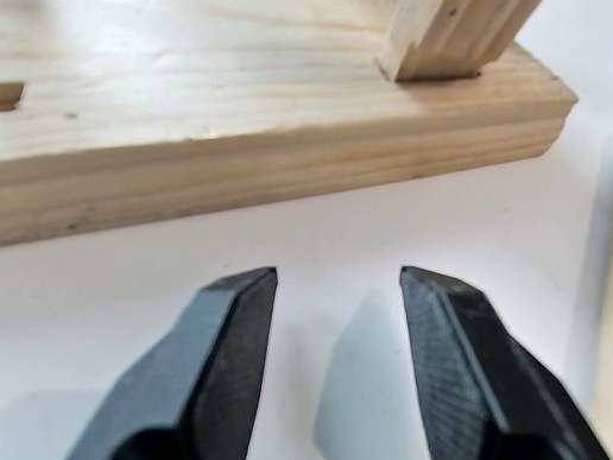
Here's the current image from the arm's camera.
The distance from the camera to point 258,21 is 0.146 metres.
The depth at point 107,202 is 0.108 metres.
The picture puts point 330,83 at a depth of 0.126 metres.
The distance between the camera and point 279,131 comes out to 0.110 metres.
From the viewpoint of this photo, point 109,86 is 0.111 metres away.
The distance from point 330,83 to point 107,202 is 0.079 metres.
Point 294,113 lies at roughly 0.114 metres from the camera.
The distance between the lens and point 501,101 is 0.135 metres.
